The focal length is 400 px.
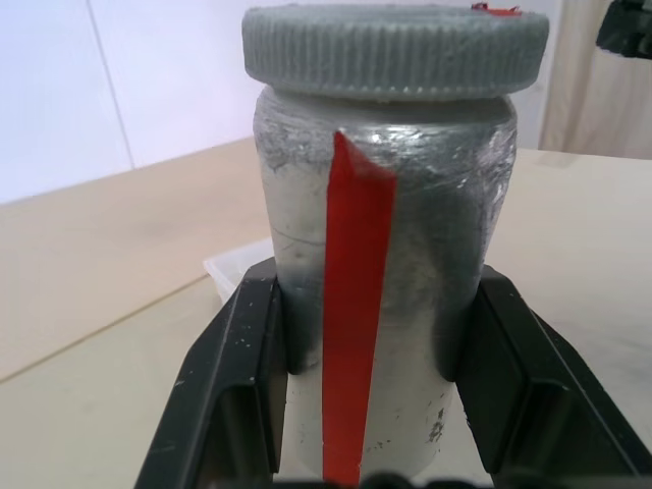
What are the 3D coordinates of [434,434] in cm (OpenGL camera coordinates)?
(2.4, -4.3, -9.1)

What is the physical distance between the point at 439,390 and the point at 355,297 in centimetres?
3.4

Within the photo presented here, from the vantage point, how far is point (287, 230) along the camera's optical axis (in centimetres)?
6.7

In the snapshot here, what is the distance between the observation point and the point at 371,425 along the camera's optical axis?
81mm

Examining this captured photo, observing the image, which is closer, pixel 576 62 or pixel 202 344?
pixel 202 344

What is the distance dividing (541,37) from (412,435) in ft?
0.255

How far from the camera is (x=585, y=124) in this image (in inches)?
35.64

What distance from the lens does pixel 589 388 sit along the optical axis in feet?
0.202

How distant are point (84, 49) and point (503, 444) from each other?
699mm

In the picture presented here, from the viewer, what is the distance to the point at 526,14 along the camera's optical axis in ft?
0.188

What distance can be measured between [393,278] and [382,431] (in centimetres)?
3.8

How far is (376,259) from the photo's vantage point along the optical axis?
61 mm

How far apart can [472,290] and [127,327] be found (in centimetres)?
26.1

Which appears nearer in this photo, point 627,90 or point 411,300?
point 411,300

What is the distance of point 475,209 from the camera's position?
0.203 feet

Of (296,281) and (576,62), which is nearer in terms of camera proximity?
(296,281)

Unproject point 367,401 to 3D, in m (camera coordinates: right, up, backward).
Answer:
(0.008, -0.030, -0.077)

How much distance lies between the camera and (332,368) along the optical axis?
0.073 meters

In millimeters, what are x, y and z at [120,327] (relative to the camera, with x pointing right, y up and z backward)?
(-142, -56, -272)

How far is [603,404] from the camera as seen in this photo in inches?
2.37
